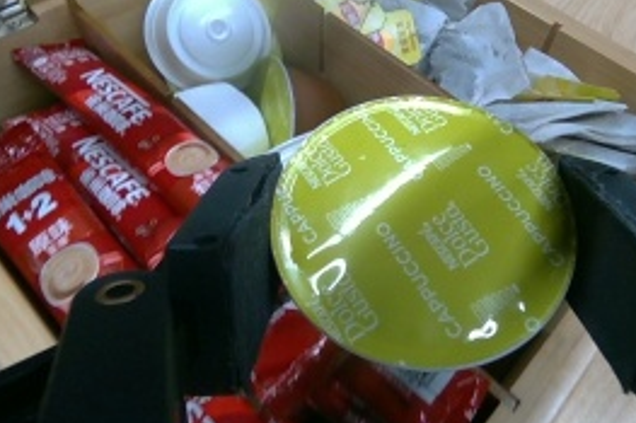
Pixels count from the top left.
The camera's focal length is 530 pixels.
**How wide do my fingers need to spread to hold the yellow-green cappuccino capsule at (419, 230) (m)?**
0.047 m.

**Need depth of the yellow-green cappuccino capsule at (419, 230) from the camera. Give it in m.**
0.078 m.

